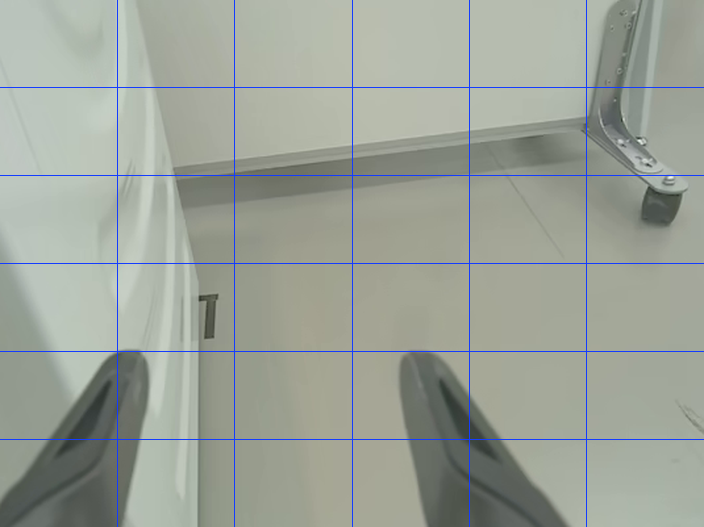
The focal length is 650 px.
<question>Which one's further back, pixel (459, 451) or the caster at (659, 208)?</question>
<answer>the caster at (659, 208)</answer>
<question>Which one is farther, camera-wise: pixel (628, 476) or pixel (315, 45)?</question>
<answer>pixel (315, 45)</answer>
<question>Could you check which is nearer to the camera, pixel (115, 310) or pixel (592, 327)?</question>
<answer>pixel (115, 310)</answer>
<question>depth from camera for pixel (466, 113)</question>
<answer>~92.0 centimetres</answer>
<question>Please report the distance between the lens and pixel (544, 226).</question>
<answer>~89.6 centimetres</answer>
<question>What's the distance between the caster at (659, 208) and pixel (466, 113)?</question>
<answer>~26.3 centimetres</answer>
